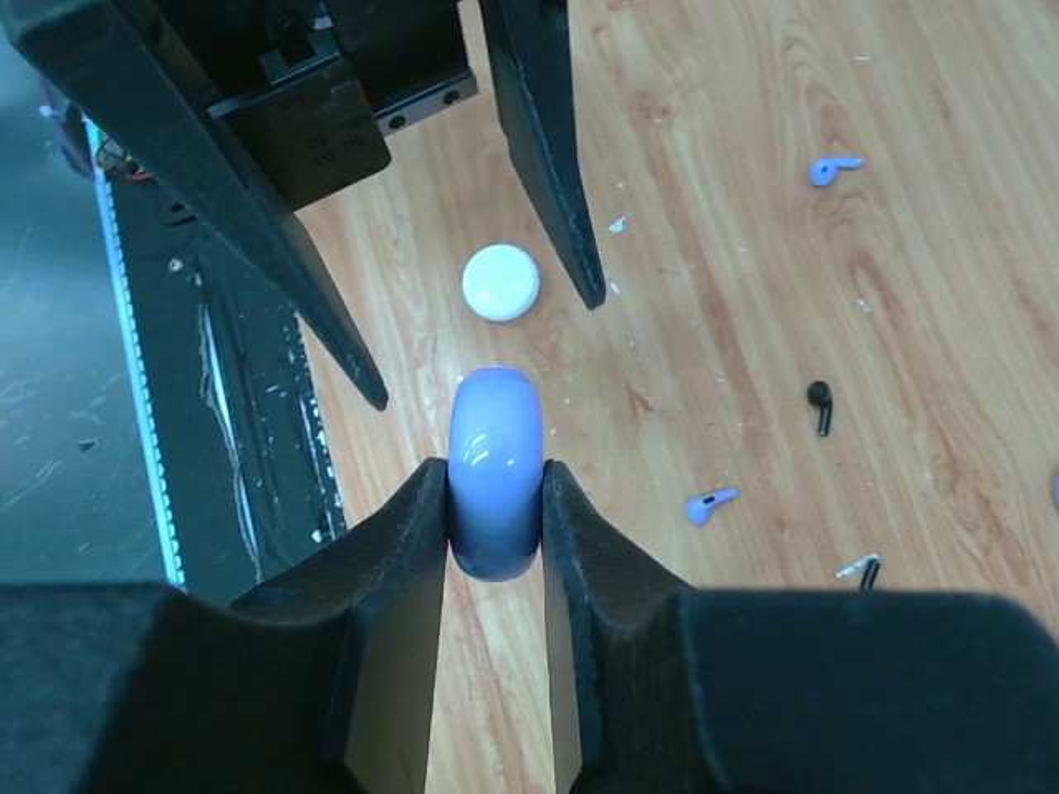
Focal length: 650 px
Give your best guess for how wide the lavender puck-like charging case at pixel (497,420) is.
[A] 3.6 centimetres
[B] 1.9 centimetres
[B] 1.9 centimetres
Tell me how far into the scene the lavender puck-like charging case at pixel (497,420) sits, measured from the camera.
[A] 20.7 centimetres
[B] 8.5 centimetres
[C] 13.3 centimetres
[C] 13.3 centimetres
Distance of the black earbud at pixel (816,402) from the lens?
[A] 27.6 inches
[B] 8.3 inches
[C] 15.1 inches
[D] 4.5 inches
[C] 15.1 inches
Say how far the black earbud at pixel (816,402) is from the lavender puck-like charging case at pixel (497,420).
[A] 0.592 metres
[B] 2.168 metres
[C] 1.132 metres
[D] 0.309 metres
[D] 0.309 metres
